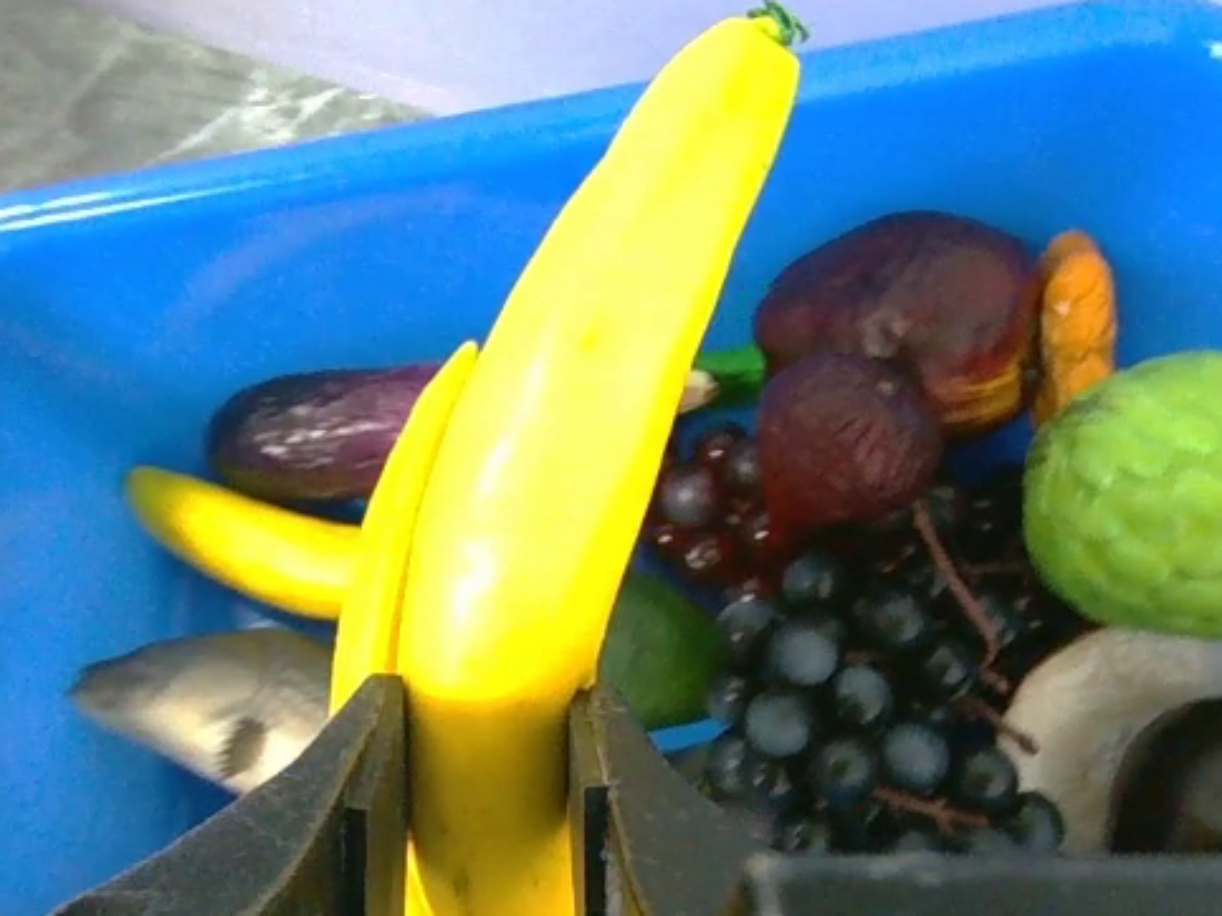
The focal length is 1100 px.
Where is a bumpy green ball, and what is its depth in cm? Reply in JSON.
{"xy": [1195, 474], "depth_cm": 25.0}
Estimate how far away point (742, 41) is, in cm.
13.0
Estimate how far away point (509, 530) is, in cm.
13.1
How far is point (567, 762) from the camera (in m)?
0.143
